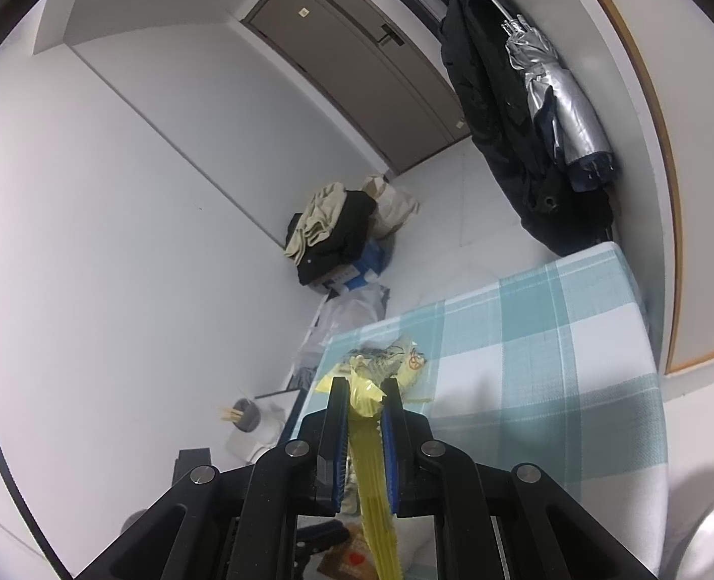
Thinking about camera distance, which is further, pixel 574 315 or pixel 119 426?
pixel 119 426

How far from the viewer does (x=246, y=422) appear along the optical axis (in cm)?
90.7

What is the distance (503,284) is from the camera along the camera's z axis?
0.315 metres

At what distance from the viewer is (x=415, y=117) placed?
6.845 feet

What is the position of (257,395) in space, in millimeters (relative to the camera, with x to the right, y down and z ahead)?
(-394, 410, 1129)

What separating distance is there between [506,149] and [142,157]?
137.0cm

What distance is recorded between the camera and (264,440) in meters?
0.920

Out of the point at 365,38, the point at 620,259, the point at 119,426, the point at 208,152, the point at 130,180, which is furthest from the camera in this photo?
the point at 365,38

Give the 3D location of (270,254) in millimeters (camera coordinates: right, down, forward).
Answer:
(-405, -169, 1407)

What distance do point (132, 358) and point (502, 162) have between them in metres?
1.133

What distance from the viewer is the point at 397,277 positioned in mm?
1359

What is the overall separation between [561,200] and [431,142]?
216.5cm

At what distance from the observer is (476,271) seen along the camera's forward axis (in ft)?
3.323

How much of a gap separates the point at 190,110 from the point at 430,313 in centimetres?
164.8

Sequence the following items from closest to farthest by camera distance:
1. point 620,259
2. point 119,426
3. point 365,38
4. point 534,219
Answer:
1. point 620,259
2. point 534,219
3. point 119,426
4. point 365,38

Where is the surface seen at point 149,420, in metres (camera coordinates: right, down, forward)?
(-0.698, 0.421, 0.798)

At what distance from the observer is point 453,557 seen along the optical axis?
3.8 cm

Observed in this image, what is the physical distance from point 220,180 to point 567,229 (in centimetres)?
140.9

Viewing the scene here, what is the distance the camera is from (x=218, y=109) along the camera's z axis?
4.653 ft

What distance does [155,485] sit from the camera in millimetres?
717

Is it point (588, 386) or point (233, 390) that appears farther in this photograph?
point (233, 390)

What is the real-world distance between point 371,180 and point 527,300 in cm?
157.7

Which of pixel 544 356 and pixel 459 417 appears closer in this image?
pixel 544 356
